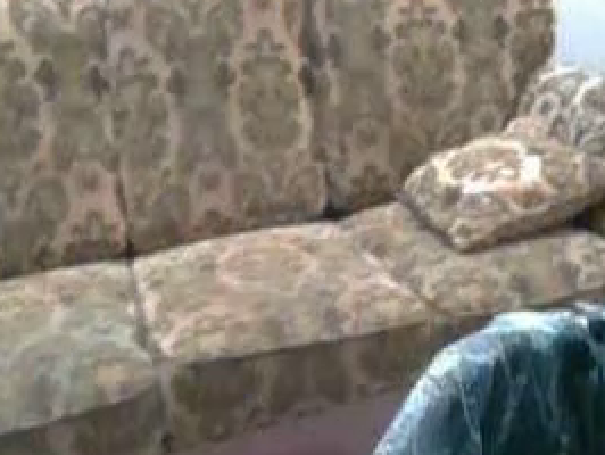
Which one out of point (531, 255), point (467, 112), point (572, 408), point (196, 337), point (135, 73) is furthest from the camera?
point (467, 112)

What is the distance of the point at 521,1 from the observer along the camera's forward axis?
7.137ft

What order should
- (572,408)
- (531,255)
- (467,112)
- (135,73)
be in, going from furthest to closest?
(467,112), (135,73), (531,255), (572,408)

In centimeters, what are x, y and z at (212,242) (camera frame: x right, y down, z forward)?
(-23.0, 3.1, 191.7)

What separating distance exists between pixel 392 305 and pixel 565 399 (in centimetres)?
124.9

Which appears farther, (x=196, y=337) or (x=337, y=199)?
(x=337, y=199)

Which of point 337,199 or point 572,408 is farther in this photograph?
point 337,199

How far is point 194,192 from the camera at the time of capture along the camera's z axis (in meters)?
1.940

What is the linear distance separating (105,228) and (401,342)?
0.812 metres

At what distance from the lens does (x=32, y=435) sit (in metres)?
1.299

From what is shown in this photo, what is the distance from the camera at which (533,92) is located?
217.2 cm

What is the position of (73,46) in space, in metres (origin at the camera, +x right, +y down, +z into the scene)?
(-0.556, -0.325, 1.871)

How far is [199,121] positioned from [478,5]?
82.8cm

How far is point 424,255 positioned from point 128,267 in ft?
2.352

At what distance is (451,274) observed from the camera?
1.629 m

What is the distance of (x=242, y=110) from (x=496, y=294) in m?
0.782

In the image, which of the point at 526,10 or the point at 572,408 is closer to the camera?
the point at 572,408

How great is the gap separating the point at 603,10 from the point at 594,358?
2.641m

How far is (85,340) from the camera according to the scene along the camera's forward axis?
1465 mm

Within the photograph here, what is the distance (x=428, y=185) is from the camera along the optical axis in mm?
1922

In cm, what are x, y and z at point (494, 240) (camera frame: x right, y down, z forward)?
(44.2, 2.2, 169.8)

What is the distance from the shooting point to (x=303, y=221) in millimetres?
2026

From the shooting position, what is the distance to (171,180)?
6.323ft
